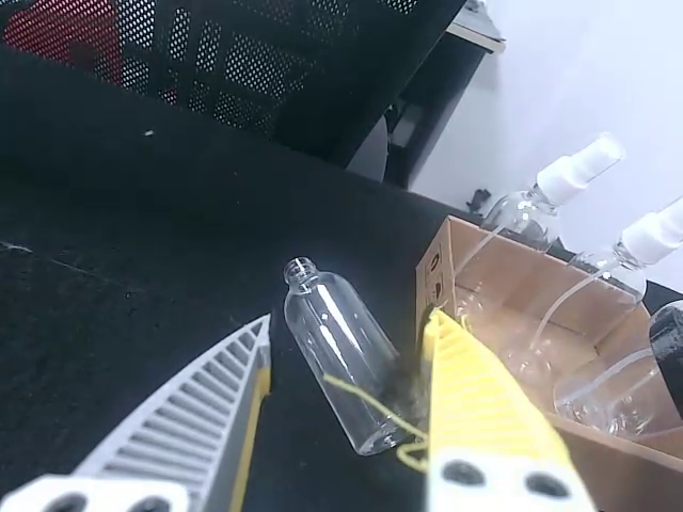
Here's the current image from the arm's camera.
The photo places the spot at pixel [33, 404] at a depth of 0.20 meters.
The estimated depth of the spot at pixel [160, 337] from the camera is 0.25 meters.
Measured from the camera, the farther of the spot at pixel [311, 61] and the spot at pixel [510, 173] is the spot at pixel [510, 173].
